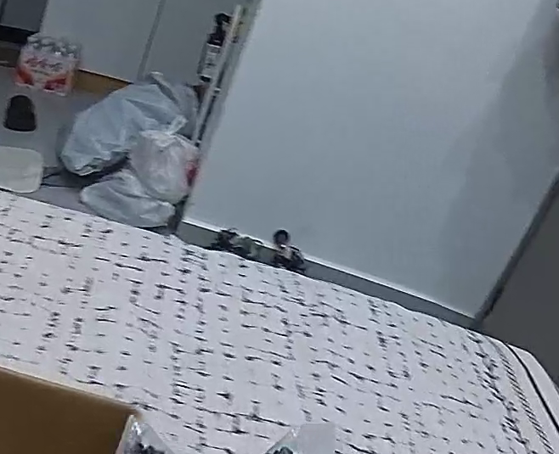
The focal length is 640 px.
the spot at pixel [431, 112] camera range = 159.2 cm
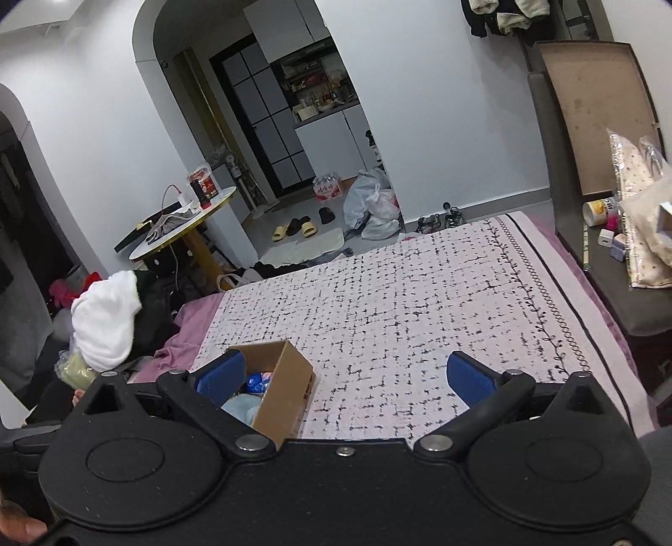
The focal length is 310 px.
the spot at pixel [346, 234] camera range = 207.3 cm
